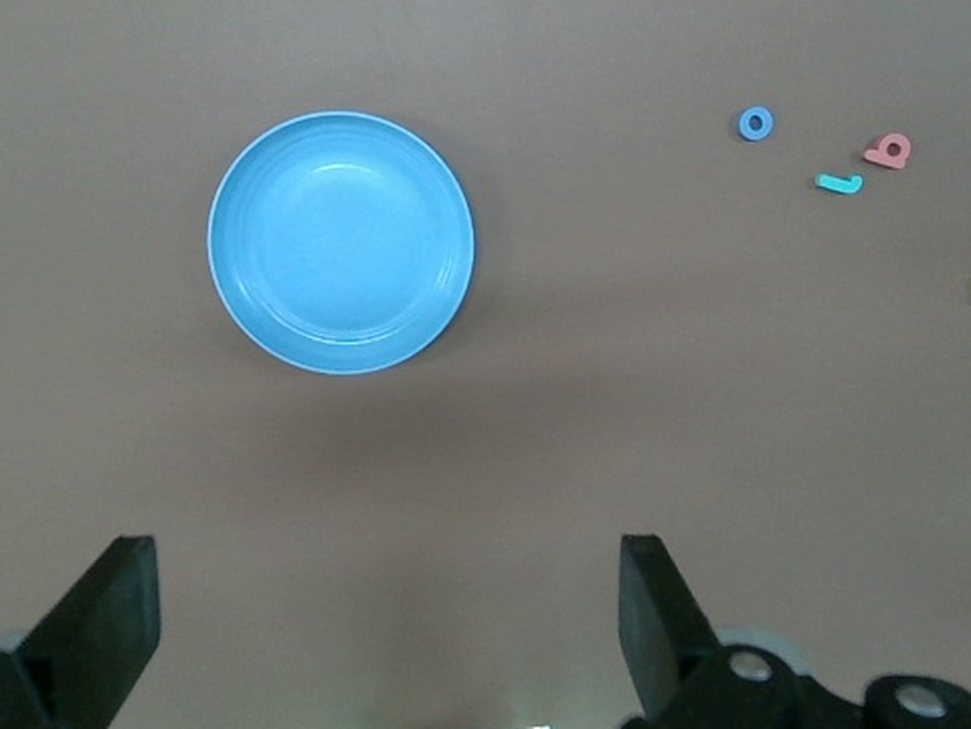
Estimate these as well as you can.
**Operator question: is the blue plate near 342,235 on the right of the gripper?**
nope

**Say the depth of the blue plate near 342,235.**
The blue plate near 342,235 is at a depth of 0.598 m.

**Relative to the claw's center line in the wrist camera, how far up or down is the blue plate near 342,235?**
In the end effector frame, the vertical misalignment between the approach axis and the blue plate near 342,235 is 0.039 m up.

